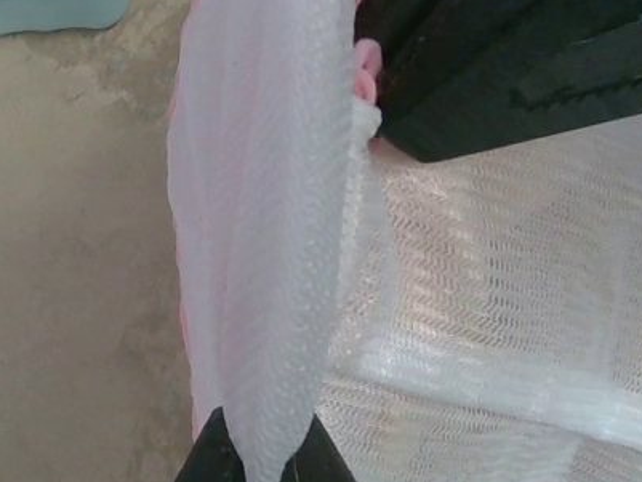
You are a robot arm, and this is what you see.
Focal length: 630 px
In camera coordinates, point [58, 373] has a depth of 280 millimetres.
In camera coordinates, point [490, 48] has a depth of 70 millimetres.
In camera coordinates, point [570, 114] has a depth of 81 millimetres.
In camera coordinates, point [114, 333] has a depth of 287 millimetres.
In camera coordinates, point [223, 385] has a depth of 80 millimetres.
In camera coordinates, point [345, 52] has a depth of 72 millimetres.
